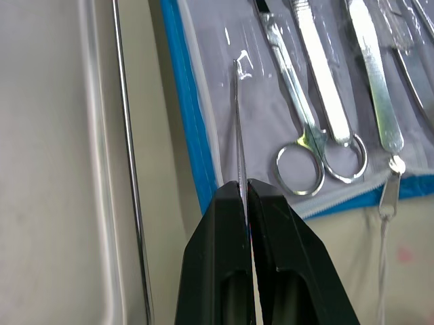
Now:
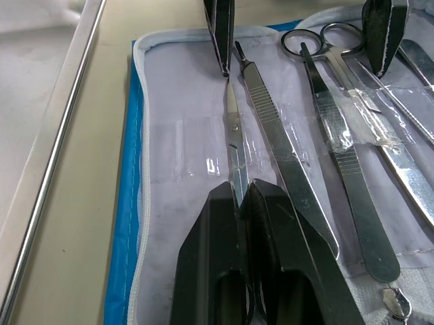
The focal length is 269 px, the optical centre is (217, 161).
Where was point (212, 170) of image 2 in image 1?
[259, 73]
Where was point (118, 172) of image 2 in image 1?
[168, 81]
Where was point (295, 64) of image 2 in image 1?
out of view
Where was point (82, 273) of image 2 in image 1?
[161, 166]
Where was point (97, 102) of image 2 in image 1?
[123, 8]
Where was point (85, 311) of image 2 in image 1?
[172, 191]
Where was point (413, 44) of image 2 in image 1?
out of view
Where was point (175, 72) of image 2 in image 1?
out of view
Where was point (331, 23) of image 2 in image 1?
out of view
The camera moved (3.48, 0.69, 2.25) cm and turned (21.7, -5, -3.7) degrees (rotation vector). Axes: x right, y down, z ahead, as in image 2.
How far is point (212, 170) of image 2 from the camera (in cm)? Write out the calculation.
Same point in image 1: (259, 73)
Lens distortion: small
Without the rotation = (259, 73) rotated by (-21.7, 5, 3.7) degrees = (283, 181)
Disparity in x = 283 - 212 = 71 px
Pixels from centre = 283 - 217 = 66 px
Depth = (focal length · move right - pixels from centre · move ahead) / disparity = (269 · 3.48 - 66 · 2.25) / 71 = (936.12 - 148.5) / 71 = 787.62 / 71 = 11.1 cm
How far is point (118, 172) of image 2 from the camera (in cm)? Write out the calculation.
Same point in image 1: (168, 81)
Lens distortion: small
Without the rotation = (168, 81) rotated by (-21.7, 5, 3.7) degrees = (195, 183)
Disparity in x = 195 - 118 = 77 px
Pixels from centre = 195 - 217 = -22 px
Depth = (focal length · move right - pixels from centre · move ahead) / disparity = (269 · 3.48 - (-22) · 2.25) / 77 = (936.12 - (-49.5)) / 77 = 985.62 / 77 = 12.8 cm
